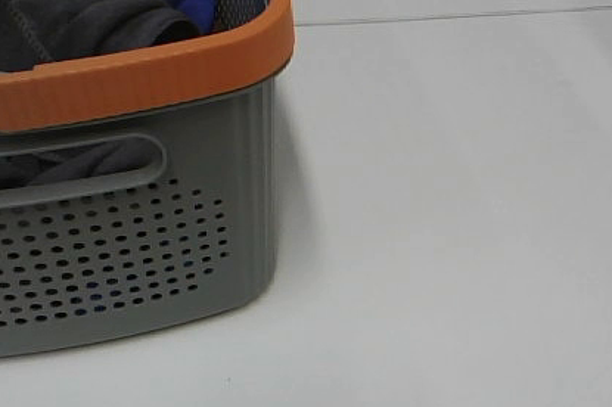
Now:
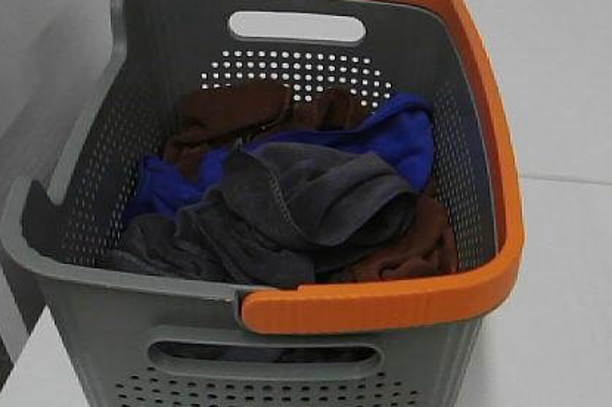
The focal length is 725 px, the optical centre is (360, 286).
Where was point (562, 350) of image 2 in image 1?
[383, 172]
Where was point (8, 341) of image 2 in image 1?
out of view
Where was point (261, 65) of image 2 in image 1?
out of view
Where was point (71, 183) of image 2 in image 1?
out of view
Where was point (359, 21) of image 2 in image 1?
out of view
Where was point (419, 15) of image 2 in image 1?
out of view
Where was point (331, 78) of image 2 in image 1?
out of view
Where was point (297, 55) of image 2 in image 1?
out of view
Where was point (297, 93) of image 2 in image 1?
out of view
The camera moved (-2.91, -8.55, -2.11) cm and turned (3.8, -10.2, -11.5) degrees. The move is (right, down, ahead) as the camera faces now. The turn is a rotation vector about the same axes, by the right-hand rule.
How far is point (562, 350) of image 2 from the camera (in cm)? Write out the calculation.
Match in image 1: (383, 172)
Lens distortion: small
Without the rotation = (383, 172) rotated by (-3.8, 10.2, 11.5) degrees = (531, 239)
Shift in y = 239 - 350 = -111 px
Pixels from centre = 239 - 286 = -47 px
Depth = (focal length * move down - pixels from centre * move ahead) / shift = (725 * (-8.55) - (-47) * (-2.11)) / (-111) = (-6198.75 - 99.17) / (-111) = -6297.92 / (-111) = 56.7 cm
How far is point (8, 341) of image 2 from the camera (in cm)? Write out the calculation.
Match in image 1: out of view, so can't triangulate
Estimated depth ≈ 66.9 cm
